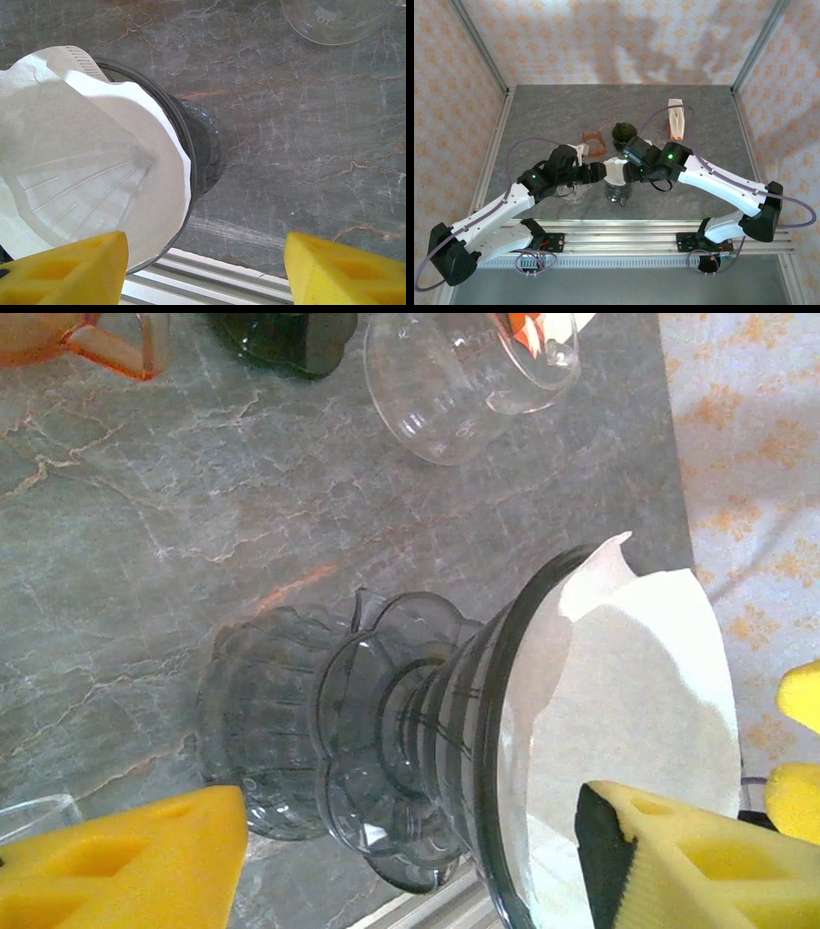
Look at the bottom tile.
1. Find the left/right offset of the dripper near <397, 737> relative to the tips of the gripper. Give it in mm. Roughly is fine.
4mm left
